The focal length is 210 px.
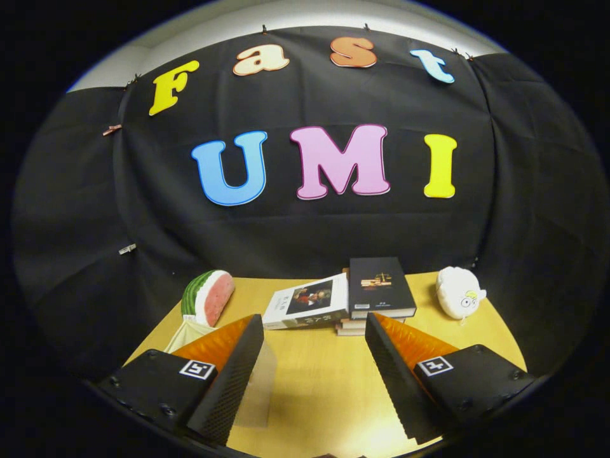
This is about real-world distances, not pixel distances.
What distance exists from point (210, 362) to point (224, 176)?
867mm

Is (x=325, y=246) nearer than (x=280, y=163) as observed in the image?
No

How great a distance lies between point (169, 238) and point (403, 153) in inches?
47.96

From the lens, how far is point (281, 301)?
63.2 centimetres

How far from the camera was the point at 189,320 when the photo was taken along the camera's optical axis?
15.61 inches

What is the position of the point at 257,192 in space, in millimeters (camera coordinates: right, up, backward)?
(-199, 174, -837)

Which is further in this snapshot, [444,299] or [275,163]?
[275,163]

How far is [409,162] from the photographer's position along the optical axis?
2.423ft

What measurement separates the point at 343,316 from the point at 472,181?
0.894 m

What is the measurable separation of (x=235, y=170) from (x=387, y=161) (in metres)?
0.622

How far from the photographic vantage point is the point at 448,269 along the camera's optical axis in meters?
0.558

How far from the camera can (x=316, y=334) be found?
1.752 feet

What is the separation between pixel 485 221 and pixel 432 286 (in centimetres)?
56.7

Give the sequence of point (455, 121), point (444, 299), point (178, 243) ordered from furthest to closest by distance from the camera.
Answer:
point (178, 243)
point (455, 121)
point (444, 299)

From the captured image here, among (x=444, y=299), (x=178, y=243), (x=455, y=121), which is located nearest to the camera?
(x=444, y=299)

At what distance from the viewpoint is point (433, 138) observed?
0.680 meters

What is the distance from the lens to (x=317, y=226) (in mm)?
868

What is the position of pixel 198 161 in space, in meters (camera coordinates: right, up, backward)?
(-0.477, 0.346, -0.802)

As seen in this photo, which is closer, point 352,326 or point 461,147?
point 352,326

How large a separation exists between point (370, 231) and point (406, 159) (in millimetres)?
388

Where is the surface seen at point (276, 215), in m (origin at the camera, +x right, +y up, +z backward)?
(-0.121, 0.063, -0.866)

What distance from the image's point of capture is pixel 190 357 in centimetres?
7.8

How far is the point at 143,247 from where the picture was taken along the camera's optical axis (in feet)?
3.077
